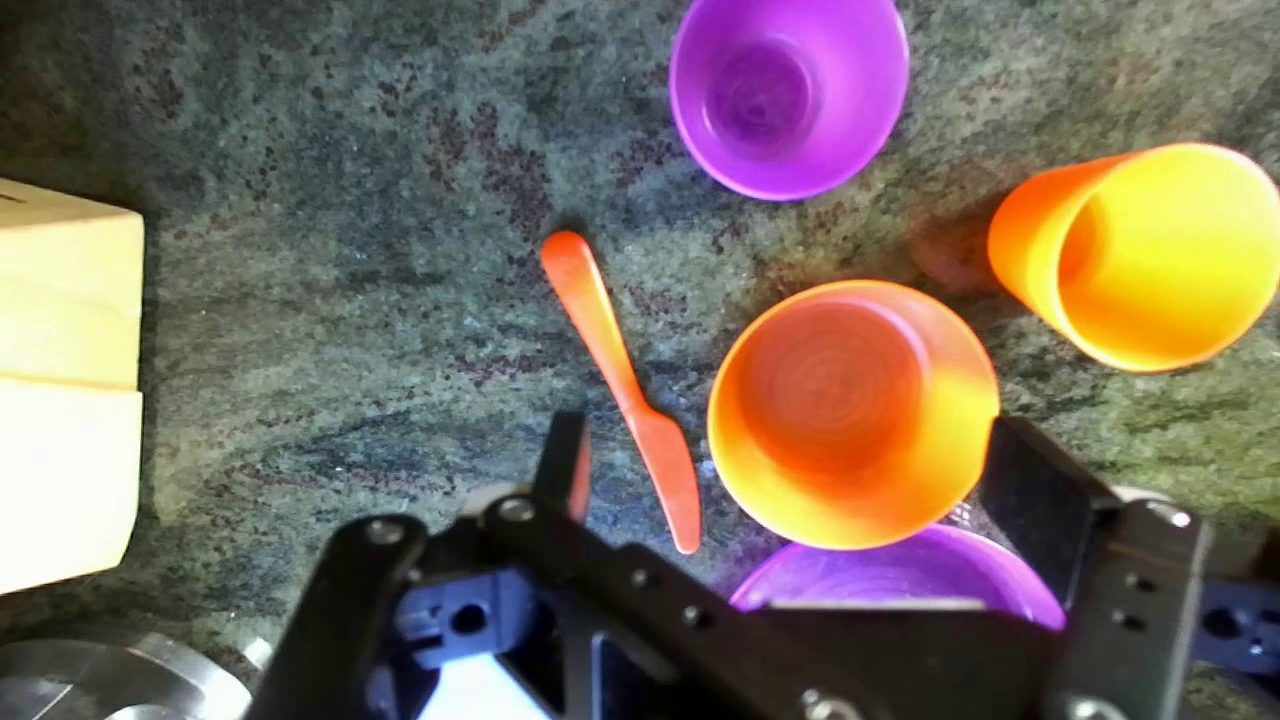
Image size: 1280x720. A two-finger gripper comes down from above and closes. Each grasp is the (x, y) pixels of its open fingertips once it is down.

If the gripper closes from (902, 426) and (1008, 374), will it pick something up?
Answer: No

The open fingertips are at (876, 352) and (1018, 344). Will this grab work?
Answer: No

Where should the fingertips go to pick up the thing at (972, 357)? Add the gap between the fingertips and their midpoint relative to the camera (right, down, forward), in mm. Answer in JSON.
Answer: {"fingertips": [[883, 417], [1005, 431]], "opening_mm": 56, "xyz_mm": [136, 28, 335]}

